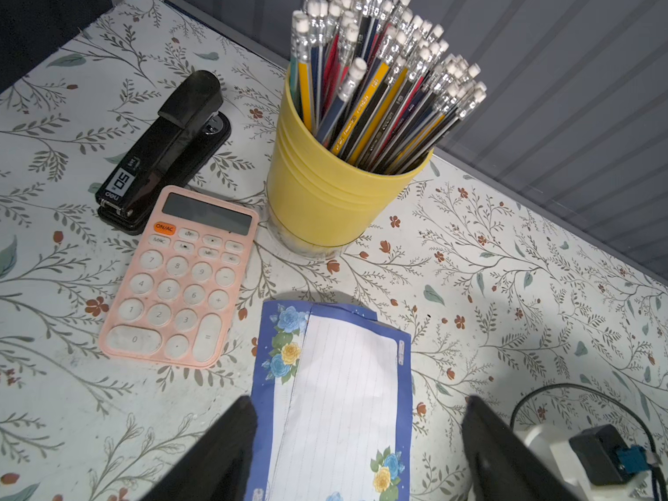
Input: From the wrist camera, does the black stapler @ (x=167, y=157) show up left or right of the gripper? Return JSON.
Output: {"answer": "left"}
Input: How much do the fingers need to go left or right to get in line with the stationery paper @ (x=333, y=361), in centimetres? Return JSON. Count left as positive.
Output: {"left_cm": 2.3}
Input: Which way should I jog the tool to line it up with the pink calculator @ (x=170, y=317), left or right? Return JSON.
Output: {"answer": "left"}
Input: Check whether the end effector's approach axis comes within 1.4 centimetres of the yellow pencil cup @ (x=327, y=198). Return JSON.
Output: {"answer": false}
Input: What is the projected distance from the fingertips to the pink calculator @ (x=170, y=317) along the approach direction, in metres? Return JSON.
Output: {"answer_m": 0.123}
